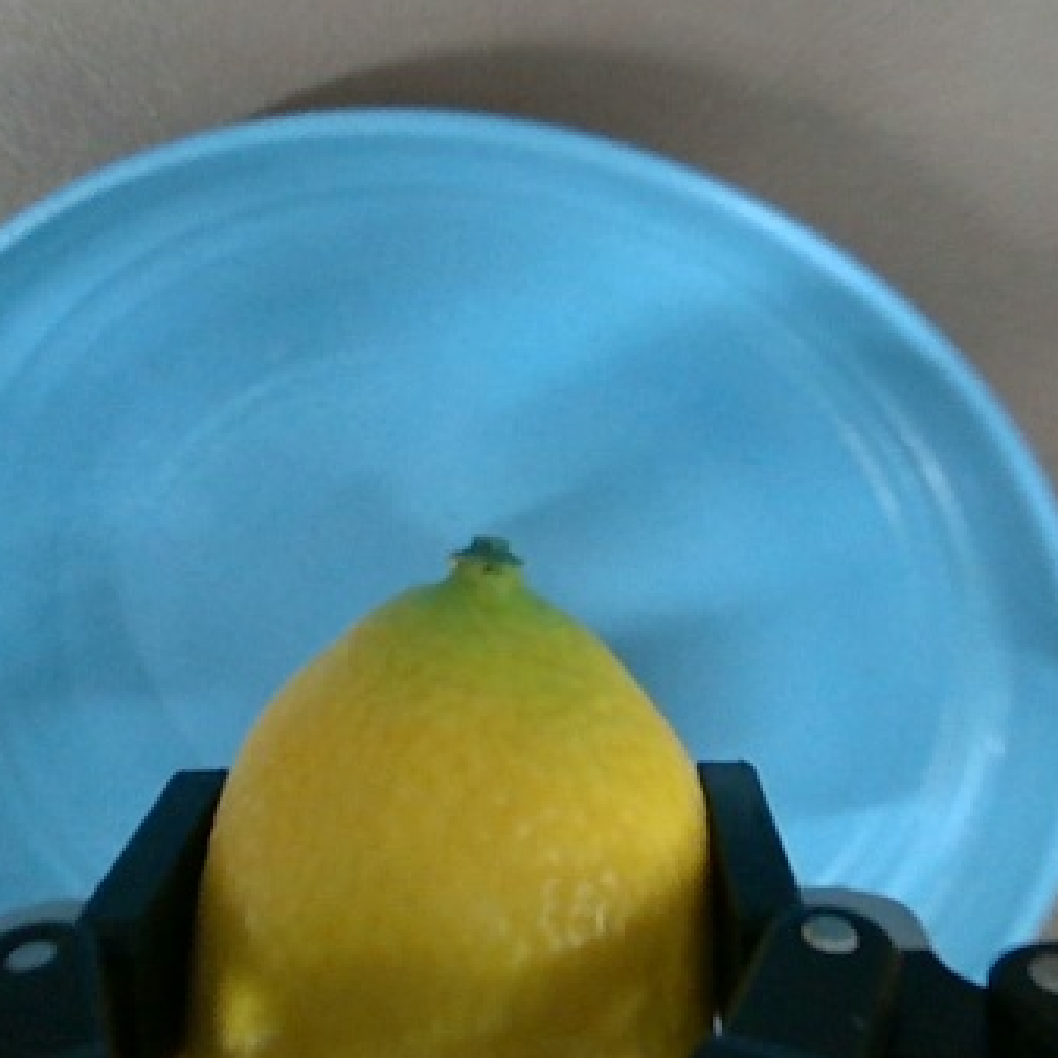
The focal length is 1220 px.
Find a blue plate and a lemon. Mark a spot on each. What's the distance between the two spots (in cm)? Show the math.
Blue plate: at (211, 409), depth: about 19.5 cm
Lemon: at (456, 912), depth: about 11.7 cm
Difference across the image: about 6.4 cm
Depth difference = 19.5 - 11.7 = 7.8 cm
Straight-line distance = sqrt(difference across the image^2 + depth difference^2) = sqrt(6.4^2 + 7.8^2) = 10.1 cm
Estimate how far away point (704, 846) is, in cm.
13.6
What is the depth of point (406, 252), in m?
0.18
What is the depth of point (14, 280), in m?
0.18
